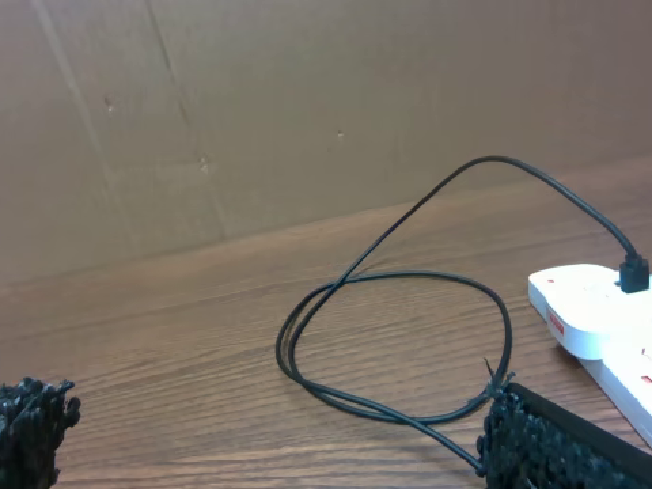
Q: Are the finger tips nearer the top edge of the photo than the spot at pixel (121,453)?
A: yes
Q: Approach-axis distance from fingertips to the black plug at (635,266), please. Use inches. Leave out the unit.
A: 6.4
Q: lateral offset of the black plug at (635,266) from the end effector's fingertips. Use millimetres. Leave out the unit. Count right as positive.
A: 212
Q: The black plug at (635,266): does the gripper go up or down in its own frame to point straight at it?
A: down
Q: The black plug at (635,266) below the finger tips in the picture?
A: no
